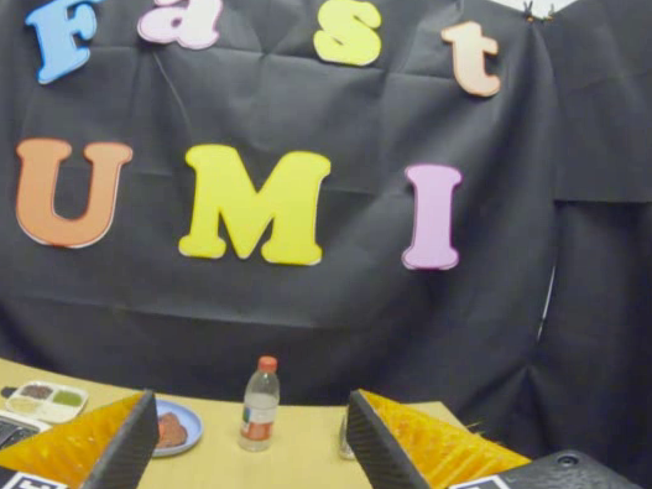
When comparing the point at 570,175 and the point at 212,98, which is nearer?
the point at 212,98

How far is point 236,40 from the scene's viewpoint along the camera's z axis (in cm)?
90.1

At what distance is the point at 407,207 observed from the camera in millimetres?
1012

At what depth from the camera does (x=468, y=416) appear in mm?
1078

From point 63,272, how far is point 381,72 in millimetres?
1035

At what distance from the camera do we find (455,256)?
3.412ft

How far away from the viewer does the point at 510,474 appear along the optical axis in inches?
2.91

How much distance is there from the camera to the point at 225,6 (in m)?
0.88

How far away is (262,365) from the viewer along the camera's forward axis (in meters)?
0.65

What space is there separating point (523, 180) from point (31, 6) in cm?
158.7

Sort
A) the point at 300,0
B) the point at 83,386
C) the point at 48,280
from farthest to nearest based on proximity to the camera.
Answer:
1. the point at 300,0
2. the point at 48,280
3. the point at 83,386

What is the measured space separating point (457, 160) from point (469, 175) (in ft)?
0.19

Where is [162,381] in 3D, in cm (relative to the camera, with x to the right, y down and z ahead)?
(-41.0, 41.9, 91.9)

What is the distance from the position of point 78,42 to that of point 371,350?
125.5cm

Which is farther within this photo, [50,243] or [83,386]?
[50,243]

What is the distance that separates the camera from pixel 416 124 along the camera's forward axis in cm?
100.9

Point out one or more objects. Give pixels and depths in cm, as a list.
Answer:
- blue plate [194, 433]: 65.2 cm
- plastic bottle [260, 404]: 63.8 cm
- compartment tray [47, 400]: 60.7 cm
- wooden table [301, 483]: 56.7 cm

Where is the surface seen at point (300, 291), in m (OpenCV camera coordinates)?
(-0.063, 0.134, 0.984)
